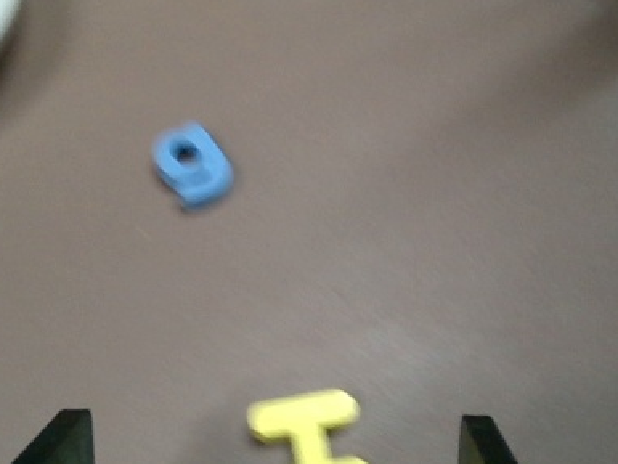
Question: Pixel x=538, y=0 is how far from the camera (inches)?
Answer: Around 12.4 in.

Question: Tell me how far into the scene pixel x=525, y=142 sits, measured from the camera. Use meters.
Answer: About 0.263 m.

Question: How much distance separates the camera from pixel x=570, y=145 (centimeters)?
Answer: Looks like 26.4 cm.

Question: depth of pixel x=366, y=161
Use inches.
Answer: Somewhere near 9.9 in.

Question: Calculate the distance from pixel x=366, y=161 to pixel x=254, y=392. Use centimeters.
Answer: approx 10.4 cm

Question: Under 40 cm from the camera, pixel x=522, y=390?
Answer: Yes.

